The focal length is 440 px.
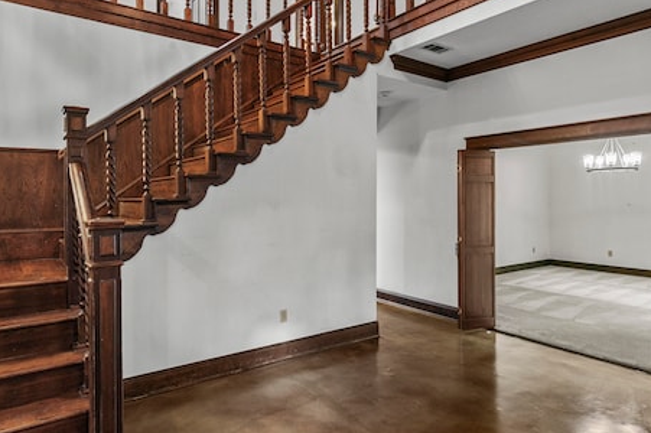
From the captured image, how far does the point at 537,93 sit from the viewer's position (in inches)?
186

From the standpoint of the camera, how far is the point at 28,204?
339 cm

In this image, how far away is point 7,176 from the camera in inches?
130

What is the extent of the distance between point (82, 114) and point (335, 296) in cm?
295

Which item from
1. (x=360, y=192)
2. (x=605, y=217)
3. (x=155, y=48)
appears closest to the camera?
(x=155, y=48)

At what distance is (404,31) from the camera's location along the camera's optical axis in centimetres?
465

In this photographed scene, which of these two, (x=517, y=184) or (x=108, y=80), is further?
(x=517, y=184)

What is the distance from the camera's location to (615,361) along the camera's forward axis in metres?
4.41

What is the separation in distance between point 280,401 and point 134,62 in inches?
125

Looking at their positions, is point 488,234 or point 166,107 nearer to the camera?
point 166,107

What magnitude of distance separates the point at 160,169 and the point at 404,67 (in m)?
2.93

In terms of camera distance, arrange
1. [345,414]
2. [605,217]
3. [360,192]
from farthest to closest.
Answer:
1. [605,217]
2. [360,192]
3. [345,414]

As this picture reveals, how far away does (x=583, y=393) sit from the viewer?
146 inches

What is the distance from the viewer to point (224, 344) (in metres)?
3.85

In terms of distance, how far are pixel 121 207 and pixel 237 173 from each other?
3.28ft

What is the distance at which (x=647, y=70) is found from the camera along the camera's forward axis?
397cm

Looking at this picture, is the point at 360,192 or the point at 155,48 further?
the point at 360,192

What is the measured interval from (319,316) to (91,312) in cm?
271

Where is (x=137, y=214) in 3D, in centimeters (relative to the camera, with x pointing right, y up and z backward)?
(-147, 2, -338)

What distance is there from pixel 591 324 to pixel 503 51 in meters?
3.45

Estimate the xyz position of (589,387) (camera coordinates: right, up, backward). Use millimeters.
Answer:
(2137, -1385, -3817)

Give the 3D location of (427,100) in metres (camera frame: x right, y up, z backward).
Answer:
(1.34, 1.55, -5.91)

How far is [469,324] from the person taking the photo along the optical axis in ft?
17.6
